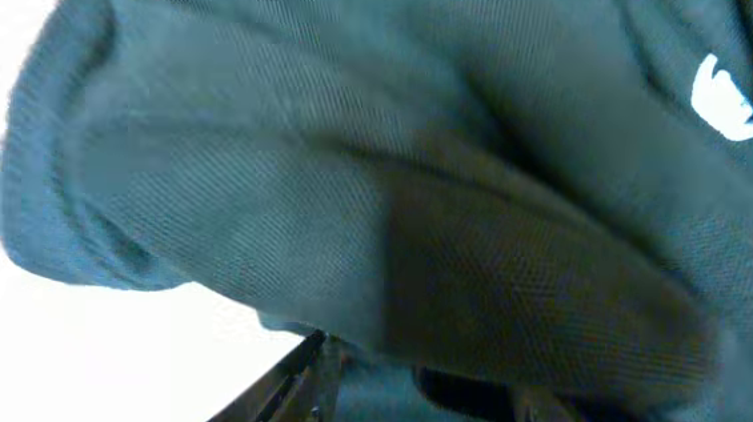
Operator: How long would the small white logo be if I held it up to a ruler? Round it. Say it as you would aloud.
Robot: two centimetres
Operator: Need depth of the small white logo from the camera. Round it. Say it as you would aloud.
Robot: ten centimetres
